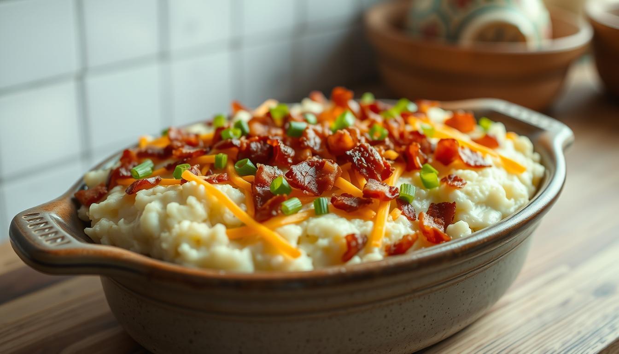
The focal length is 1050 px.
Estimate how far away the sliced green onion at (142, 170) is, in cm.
89.1
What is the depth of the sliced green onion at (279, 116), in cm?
97.6
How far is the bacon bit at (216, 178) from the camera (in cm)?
86.4
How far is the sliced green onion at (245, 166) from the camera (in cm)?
87.7
